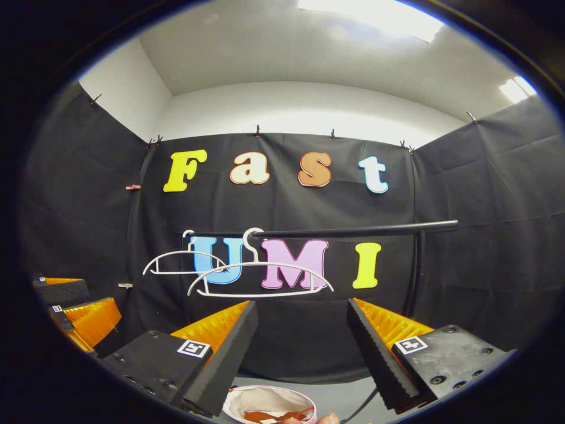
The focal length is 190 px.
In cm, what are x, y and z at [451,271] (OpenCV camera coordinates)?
(90.8, 36.7, 66.5)

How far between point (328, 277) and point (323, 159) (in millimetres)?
801

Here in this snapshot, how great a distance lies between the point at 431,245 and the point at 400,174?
1.987 ft

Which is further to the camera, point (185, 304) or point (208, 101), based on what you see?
point (208, 101)

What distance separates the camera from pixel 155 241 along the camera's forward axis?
3.171 feet

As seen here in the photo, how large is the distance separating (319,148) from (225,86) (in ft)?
5.654

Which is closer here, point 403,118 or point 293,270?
point 293,270

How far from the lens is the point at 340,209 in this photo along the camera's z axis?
104.0 centimetres

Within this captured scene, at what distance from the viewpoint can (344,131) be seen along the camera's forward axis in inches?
49.33

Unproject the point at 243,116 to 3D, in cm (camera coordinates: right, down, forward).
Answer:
(-41.8, -109.5, 167.1)

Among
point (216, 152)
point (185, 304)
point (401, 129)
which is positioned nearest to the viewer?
point (185, 304)

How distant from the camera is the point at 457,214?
71.8 cm

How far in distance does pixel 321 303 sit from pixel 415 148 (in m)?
1.511

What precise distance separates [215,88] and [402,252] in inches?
104.69

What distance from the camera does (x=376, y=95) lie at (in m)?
1.784

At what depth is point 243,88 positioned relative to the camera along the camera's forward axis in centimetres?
181.3

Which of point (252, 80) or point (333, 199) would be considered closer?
point (333, 199)

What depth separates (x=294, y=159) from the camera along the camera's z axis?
1143mm

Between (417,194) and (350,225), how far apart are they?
1.948 feet

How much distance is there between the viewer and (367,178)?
3.604 ft

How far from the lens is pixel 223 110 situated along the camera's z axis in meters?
1.666

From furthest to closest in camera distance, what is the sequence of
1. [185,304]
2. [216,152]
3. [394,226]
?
[216,152] → [185,304] → [394,226]

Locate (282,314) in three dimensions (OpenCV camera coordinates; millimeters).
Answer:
(-10, 605, 849)
